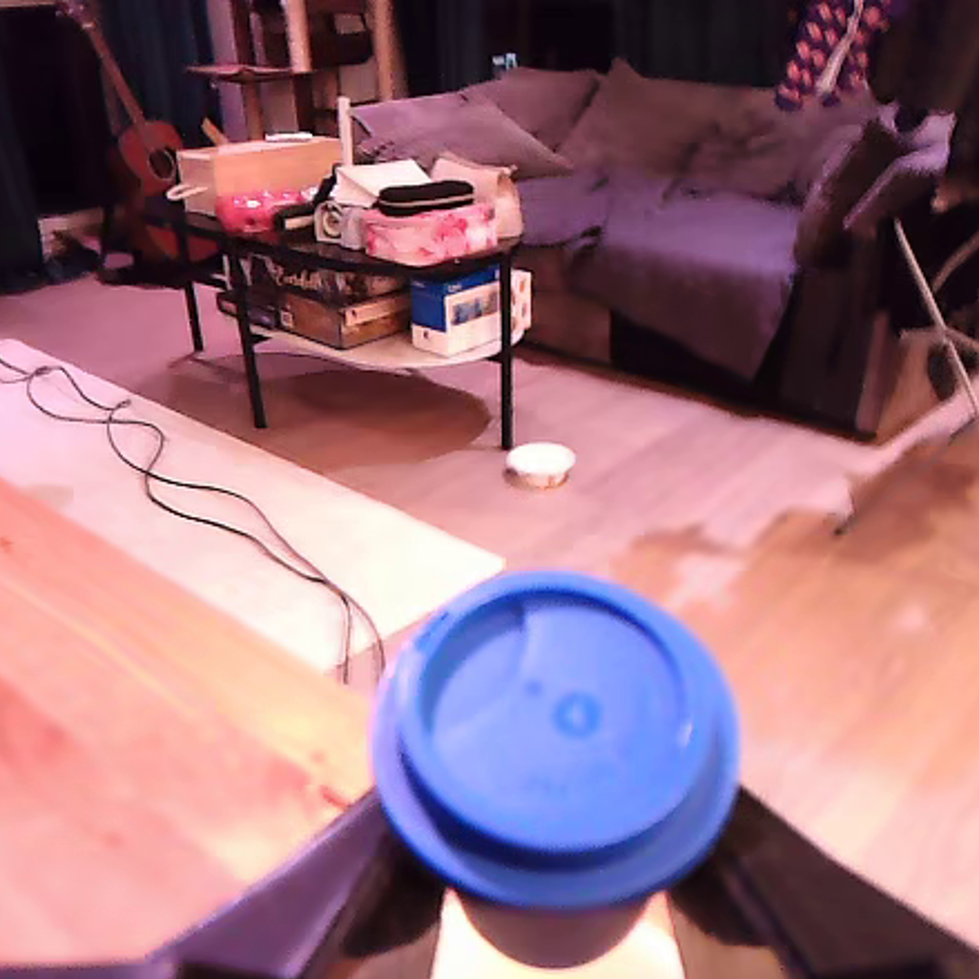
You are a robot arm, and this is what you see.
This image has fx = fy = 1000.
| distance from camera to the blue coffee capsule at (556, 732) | 96 millimeters |
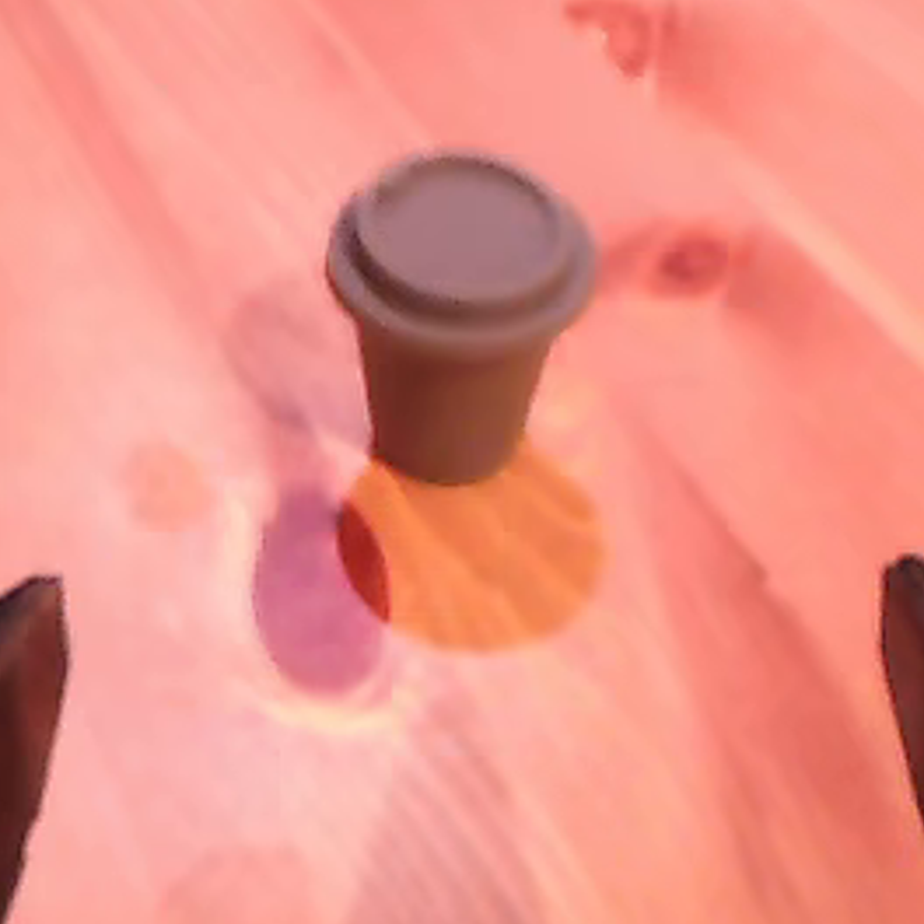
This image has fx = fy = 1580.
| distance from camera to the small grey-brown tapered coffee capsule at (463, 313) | 199 millimeters |
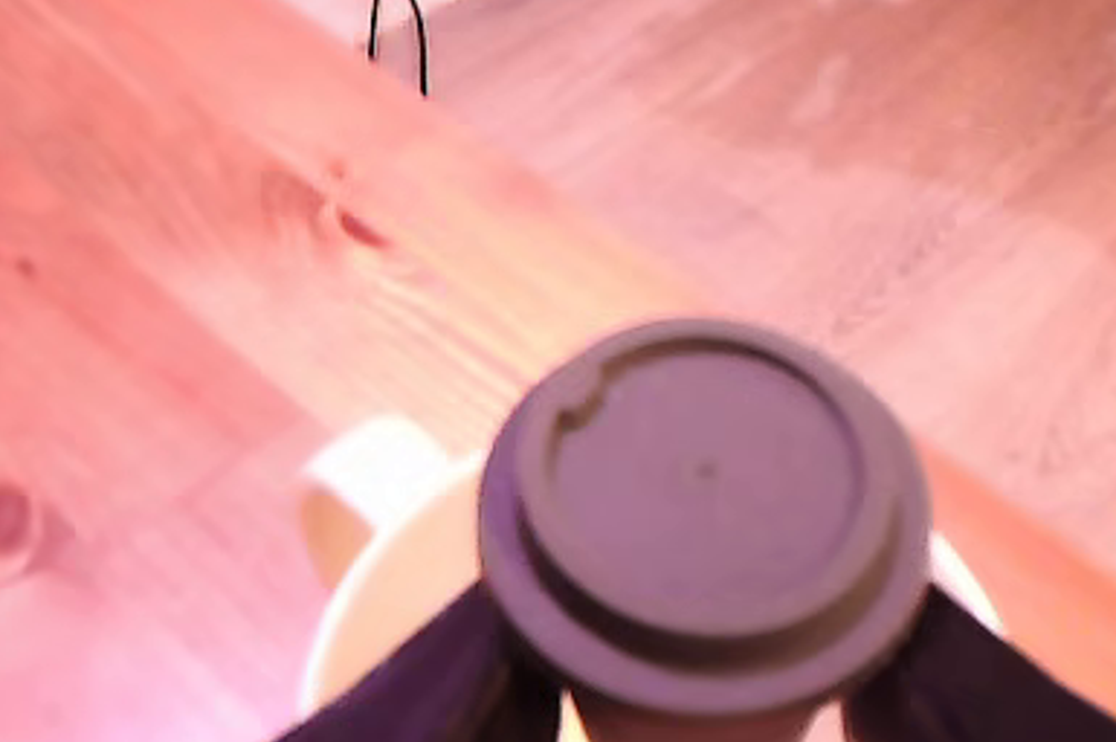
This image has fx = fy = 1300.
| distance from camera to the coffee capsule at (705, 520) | 96 millimeters |
